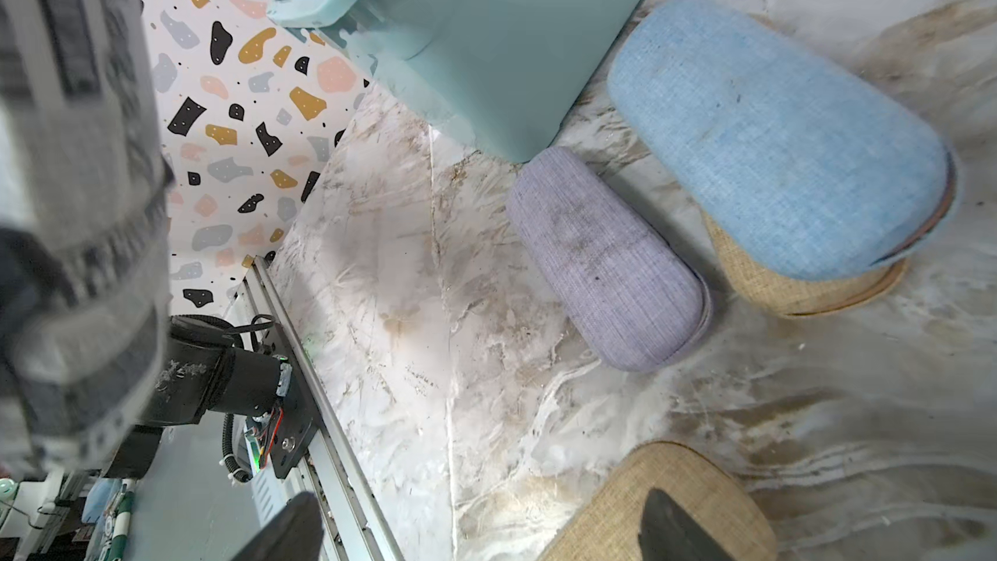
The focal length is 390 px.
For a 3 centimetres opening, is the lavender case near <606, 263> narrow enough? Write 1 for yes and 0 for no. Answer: 0
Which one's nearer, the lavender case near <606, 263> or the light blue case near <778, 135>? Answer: The light blue case.
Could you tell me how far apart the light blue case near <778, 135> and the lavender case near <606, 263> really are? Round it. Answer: 8 centimetres.
